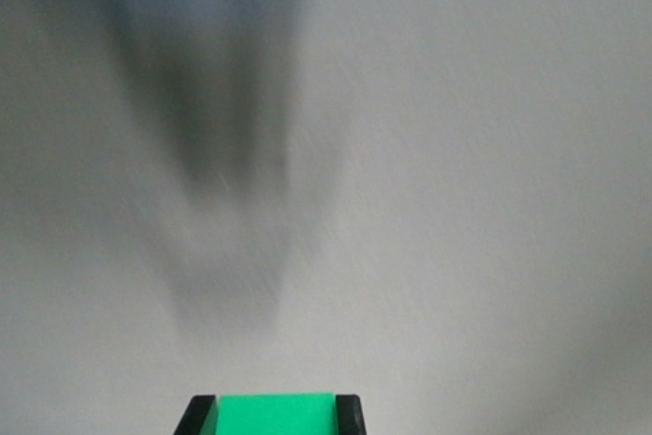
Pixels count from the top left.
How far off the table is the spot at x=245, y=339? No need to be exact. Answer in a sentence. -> Relative to the table, the height of the spot at x=245, y=339 is 0.00 metres.
